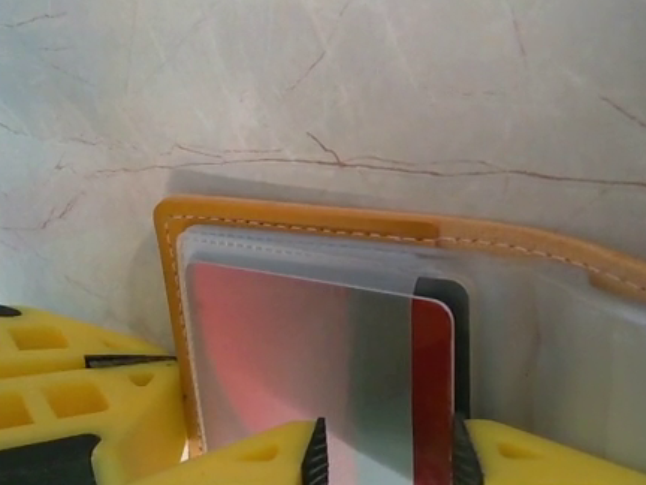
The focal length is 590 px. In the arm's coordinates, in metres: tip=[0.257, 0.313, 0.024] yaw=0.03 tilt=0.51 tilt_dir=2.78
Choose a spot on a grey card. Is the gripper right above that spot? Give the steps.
Grey card: pixel (373, 392)
Spot straight below the gripper: (395, 440)
Error right in the picture ≈ -0.004 m
Error up in the picture ≈ 0.008 m
Picture right, in the arm's axes = (cos(yaw), sin(yaw)) = (cos(0.03), sin(0.03)) = (1.000, 0.030)
Picture up, in the arm's axes = (-sin(yaw), cos(yaw)) = (-0.030, 1.000)
Move = error right × picture right + error up × picture up = -0.004 × (1.000, 0.030) + 0.008 × (-0.030, 1.000) = (-0.004, 0.008) m
New position = tip + move = (0.257, 0.313) + (-0.004, 0.008) = (0.253, 0.321) m
Distance to move = √((-0.004)² + 0.008²) = 0.009 m
Lined up (within 0.02 m)? 0.009 < 0.02, so yes
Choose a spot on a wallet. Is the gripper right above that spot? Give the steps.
Wallet: pixel (356, 226)
Spot straight below the gripper: (395, 440)
Error right in the picture ≈ -0.011 m
Error up in the picture ≈ 0.033 m
Picture right, in the arm's axes = (cos(yaw), sin(yaw)) = (cos(0.03), sin(0.03)) = (1.000, 0.030)
Picture up, in the arm's axes = (-sin(yaw), cos(yaw)) = (-0.030, 1.000)
Move = error right × picture right + error up × picture up = -0.011 × (1.000, 0.030) + 0.033 × (-0.030, 1.000) = (-0.012, 0.033) m
New position = tip + move = (0.257, 0.313) + (-0.012, 0.033) = (0.245, 0.346) m
Distance to move = √((-0.012)² + 0.033²) = 0.035 m
Lined up (within 0.02 m)? 0.035 ≥ 0.02, so no
